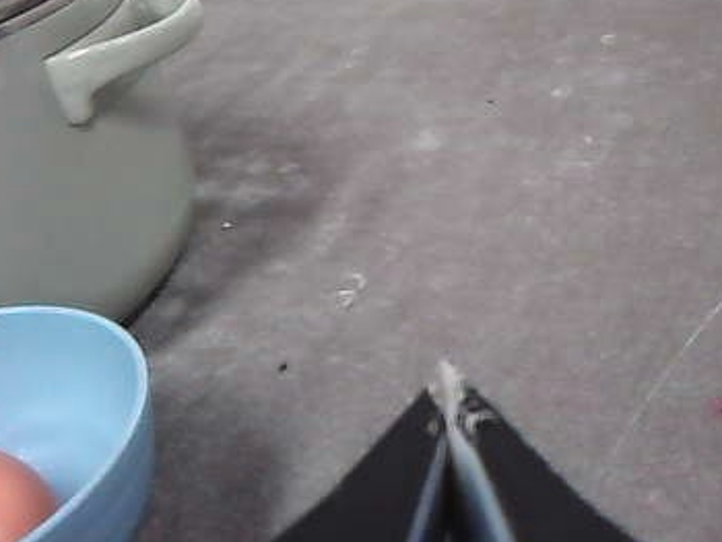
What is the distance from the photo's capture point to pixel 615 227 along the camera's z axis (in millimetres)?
392

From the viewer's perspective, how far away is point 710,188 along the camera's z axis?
40.2 centimetres

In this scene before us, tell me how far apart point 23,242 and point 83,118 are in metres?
0.05

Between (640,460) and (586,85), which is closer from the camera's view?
(640,460)

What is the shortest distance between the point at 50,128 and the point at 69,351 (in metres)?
0.07

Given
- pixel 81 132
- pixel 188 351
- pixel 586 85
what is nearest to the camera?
pixel 81 132

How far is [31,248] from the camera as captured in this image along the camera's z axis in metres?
0.33

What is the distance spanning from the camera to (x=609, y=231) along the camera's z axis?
1.278 feet

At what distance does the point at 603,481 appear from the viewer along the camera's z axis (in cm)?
27.9

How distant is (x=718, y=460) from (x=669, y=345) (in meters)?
0.06

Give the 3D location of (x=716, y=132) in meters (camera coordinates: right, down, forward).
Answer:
(0.175, -0.068, 0.443)

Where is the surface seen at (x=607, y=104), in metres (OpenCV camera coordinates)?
(0.133, -0.091, 0.491)

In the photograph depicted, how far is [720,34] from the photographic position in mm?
543

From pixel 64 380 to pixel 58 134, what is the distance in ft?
0.27

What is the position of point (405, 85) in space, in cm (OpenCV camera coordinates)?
(2.7, -11.3, 56.1)

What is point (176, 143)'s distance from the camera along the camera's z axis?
397 mm

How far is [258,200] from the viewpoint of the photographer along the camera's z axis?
1.542 feet

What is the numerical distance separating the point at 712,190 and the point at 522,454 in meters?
0.33

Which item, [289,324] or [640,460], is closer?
[640,460]

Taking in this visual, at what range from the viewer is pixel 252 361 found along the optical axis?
1.190 feet

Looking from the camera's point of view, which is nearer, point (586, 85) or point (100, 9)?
point (100, 9)

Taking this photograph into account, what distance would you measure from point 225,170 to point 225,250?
0.279 ft

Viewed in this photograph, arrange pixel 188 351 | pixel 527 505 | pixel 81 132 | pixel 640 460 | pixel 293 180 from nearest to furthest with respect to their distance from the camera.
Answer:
pixel 527 505 < pixel 640 460 < pixel 81 132 < pixel 188 351 < pixel 293 180
